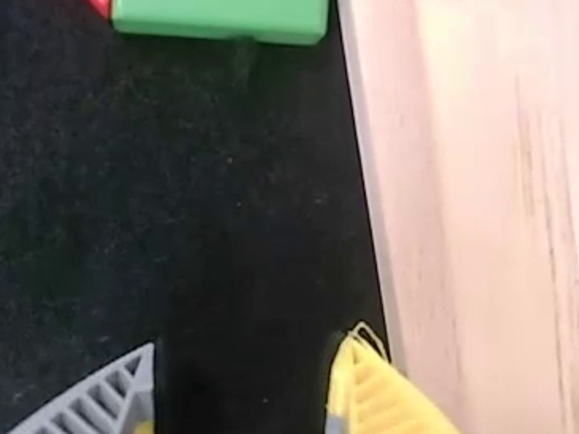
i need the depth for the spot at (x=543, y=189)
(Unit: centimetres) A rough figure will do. Seen from the camera, the spot at (x=543, y=189) lies at a depth of 13 centimetres.
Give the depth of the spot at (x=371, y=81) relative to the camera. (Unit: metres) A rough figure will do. Measured from the camera, the spot at (x=371, y=81) is 0.12 metres away.
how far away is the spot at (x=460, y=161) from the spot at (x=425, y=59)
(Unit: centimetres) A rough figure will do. As the crow flies, the spot at (x=425, y=59) to the spot at (x=460, y=161) is 2 centimetres.
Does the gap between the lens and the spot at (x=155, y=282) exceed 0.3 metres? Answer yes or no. no
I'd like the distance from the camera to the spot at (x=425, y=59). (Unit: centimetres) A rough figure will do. The depth of the spot at (x=425, y=59) is 13 centimetres.
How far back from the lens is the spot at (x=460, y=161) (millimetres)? The z-distance from the camera to the spot at (x=460, y=161) is 132 millimetres.
